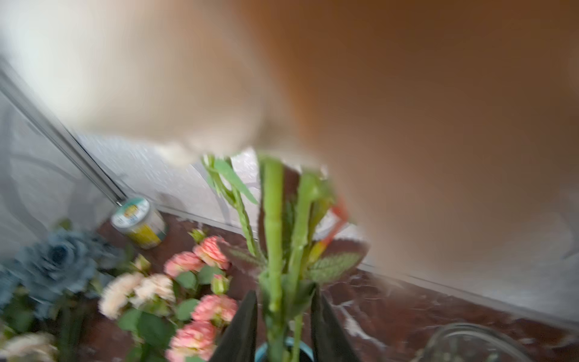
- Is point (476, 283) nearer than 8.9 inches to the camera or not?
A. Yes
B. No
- B
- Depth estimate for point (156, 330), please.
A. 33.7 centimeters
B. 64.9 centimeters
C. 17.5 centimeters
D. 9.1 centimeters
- A
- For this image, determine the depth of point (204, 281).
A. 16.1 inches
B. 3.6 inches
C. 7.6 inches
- A
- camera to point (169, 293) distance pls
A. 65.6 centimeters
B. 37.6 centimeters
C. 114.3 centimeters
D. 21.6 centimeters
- B
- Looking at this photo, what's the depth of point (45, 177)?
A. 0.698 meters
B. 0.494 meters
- B
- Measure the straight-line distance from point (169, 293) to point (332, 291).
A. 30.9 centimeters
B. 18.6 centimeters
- A
